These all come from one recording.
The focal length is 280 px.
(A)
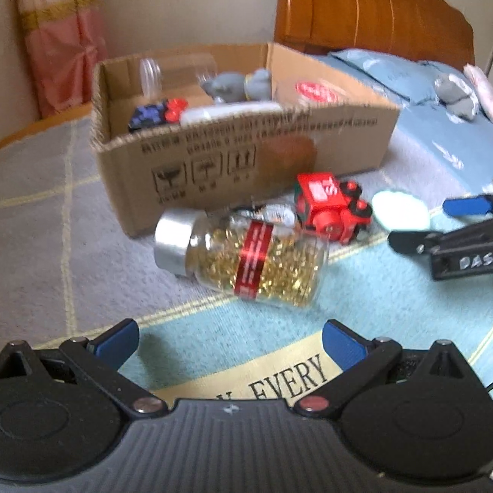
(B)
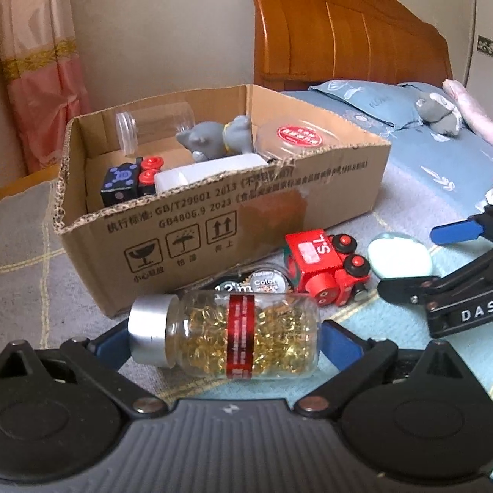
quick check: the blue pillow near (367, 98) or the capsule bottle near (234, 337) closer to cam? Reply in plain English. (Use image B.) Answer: That would be the capsule bottle.
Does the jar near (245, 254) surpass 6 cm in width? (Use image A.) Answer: No.
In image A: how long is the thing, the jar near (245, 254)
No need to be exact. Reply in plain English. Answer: I'd say 9 cm.
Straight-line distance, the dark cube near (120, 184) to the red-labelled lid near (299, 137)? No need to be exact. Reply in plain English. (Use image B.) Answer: Around 16 cm.
